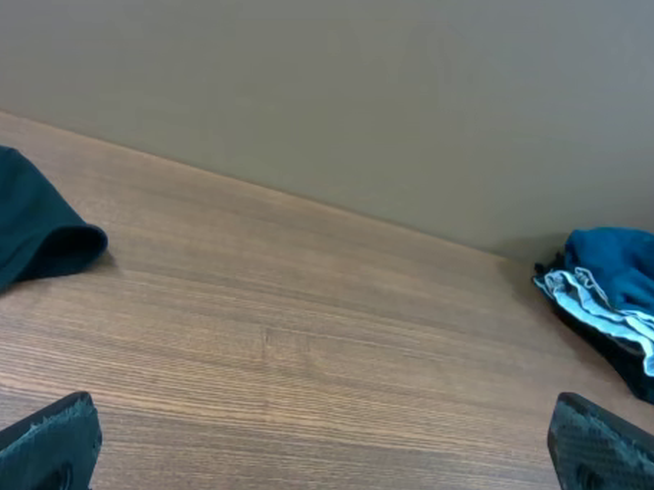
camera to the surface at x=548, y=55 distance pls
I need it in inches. 22.2 in
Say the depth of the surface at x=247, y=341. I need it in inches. 14.3 in
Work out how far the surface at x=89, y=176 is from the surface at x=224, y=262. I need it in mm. 175 mm
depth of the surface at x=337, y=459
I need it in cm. 30.0 cm
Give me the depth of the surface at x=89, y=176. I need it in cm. 47.8 cm
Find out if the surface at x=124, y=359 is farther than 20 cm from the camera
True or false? True
